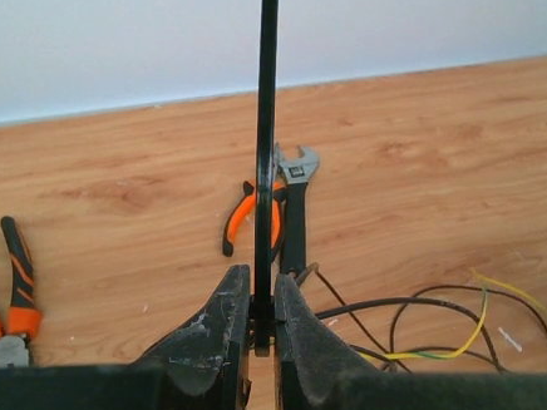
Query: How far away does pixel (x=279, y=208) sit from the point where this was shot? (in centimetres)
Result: 50.0 cm
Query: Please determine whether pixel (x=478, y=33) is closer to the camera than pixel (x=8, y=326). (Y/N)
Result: N
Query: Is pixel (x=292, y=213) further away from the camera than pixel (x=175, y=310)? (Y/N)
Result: Y
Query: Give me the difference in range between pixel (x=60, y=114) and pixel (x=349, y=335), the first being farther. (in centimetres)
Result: 18.9 cm
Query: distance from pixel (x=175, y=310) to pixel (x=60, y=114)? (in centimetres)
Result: 33.0 cm
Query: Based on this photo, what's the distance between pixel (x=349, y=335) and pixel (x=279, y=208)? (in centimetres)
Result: 14.7 cm
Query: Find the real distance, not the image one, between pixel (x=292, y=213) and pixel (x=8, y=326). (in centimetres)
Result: 27.8 cm
